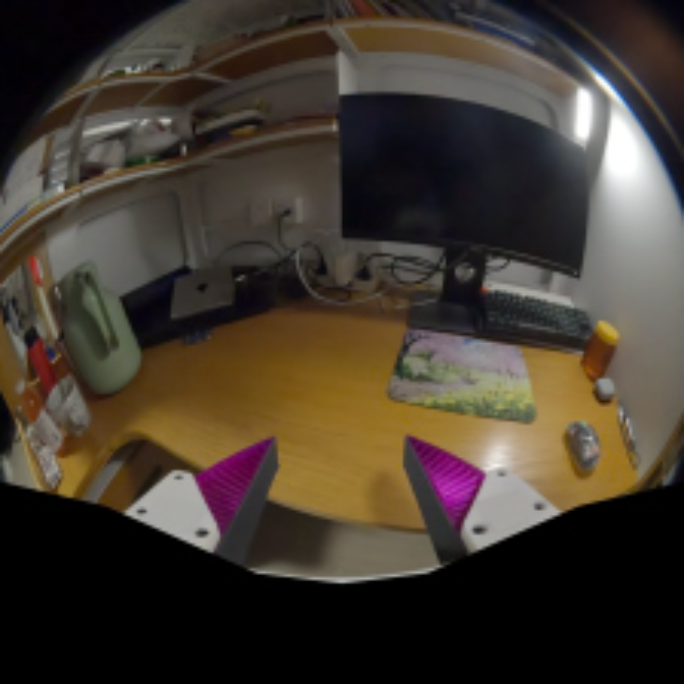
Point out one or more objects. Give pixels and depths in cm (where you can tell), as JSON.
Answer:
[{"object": "wooden desk", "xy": [291, 383], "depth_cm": 44.6}, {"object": "black monitor", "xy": [462, 169], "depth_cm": 38.5}, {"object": "green bag", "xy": [102, 337]}, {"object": "small grey mouse", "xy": [581, 444]}, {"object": "keyboard", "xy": [505, 312], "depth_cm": 51.5}]

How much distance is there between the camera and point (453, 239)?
46.9cm

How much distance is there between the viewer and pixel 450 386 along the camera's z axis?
1.388 ft

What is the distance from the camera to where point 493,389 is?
1.335ft

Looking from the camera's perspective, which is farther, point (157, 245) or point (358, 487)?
point (157, 245)

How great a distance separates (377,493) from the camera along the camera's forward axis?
10.98 inches

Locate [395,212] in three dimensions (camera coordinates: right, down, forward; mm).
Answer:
(103, -251, 471)

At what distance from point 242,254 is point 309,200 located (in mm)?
343

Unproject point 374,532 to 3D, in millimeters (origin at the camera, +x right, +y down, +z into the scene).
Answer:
(124, 755, 845)

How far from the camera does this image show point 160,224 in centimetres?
69.9

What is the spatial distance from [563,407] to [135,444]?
847 millimetres

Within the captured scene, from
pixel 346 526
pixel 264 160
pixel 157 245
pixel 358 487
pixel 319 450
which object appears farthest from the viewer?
pixel 346 526

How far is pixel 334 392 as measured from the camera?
0.426 metres

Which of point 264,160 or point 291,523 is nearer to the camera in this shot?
point 264,160

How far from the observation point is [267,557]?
0.749 meters

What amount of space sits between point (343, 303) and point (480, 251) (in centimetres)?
35.8

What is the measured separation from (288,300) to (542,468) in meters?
0.691

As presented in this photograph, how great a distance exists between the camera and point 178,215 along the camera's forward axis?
762mm
